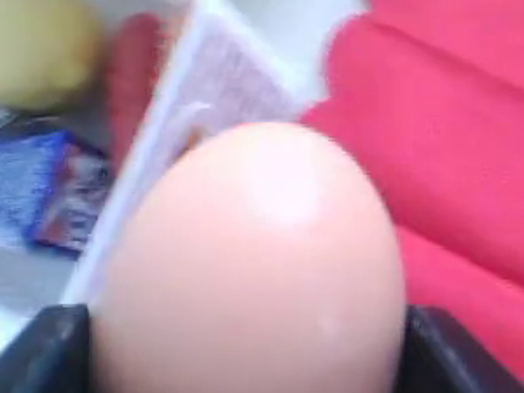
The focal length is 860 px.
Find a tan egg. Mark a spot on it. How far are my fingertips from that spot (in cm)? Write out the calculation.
Where the fingertips would meet: pixel (253, 368), depth ≈ 12.0 cm
Tan egg: pixel (248, 329), depth ≈ 9.9 cm
Forward = object depth - fingertip depth = 9.9 - 12.0 = -2.1 cm
Right of the fingertips ≈ -0.1 cm
Down from the fingertips ≈ -1.0 cm
Distance = √(forward² + right² + down²) = √((-2.1)² + (-0.1)² + (-1.0)²) = 2.3 cm
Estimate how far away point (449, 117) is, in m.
0.29
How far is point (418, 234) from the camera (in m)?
0.28
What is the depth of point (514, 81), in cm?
28.1
